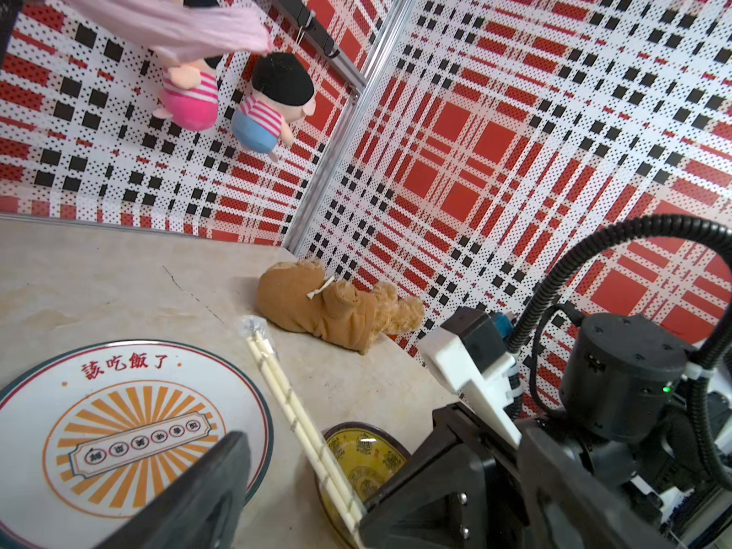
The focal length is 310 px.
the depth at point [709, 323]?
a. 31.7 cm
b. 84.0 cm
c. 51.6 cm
c

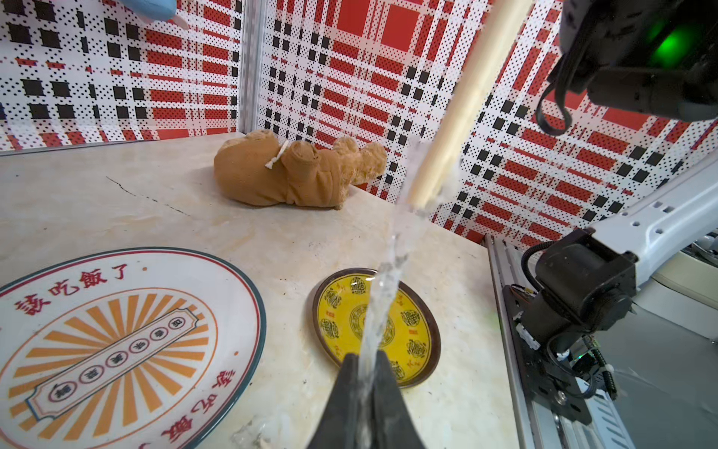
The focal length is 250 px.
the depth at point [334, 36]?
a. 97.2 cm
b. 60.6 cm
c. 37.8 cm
b

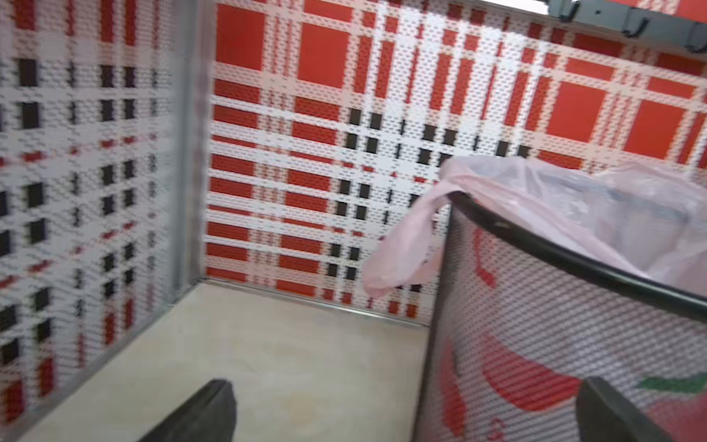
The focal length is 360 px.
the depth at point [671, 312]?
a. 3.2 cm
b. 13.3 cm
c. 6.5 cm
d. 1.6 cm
b

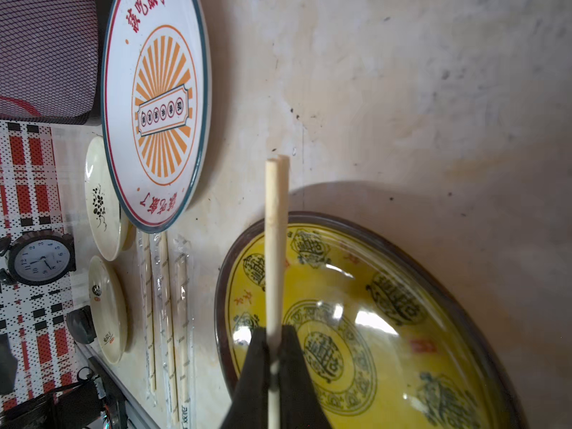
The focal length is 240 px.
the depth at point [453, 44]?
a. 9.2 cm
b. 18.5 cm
a

